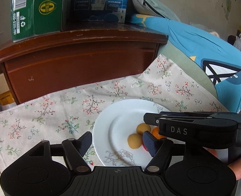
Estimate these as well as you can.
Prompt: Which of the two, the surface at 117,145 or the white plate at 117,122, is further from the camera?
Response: the white plate at 117,122

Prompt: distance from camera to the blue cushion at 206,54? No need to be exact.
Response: 0.24 metres

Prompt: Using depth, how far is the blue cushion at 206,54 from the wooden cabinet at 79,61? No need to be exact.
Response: 0.32 metres

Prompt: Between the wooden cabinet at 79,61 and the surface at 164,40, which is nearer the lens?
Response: the wooden cabinet at 79,61

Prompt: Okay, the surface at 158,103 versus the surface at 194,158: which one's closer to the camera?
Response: the surface at 194,158

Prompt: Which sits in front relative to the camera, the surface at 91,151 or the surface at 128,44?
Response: the surface at 91,151

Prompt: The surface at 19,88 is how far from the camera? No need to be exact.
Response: 0.22 metres

